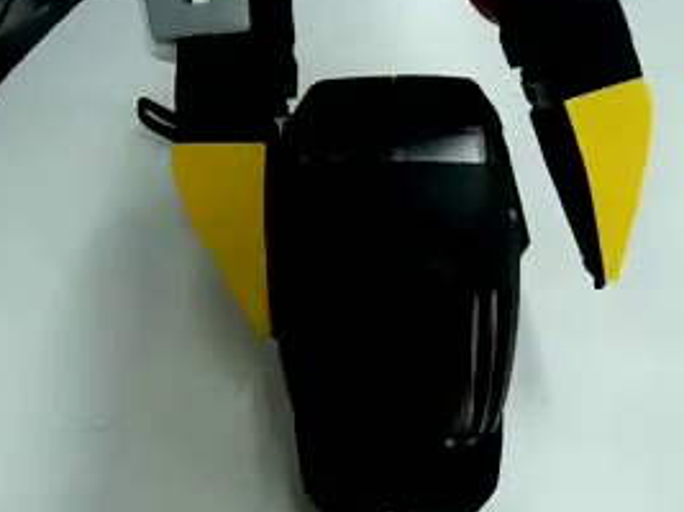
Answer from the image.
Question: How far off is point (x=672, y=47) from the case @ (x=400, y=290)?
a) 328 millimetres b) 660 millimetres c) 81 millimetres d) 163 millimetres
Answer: a

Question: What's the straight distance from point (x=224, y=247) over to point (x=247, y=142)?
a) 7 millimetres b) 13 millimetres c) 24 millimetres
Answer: c

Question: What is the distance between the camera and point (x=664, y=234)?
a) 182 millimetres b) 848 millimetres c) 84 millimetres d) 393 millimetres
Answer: a

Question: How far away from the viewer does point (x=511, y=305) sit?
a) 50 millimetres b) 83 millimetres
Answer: b

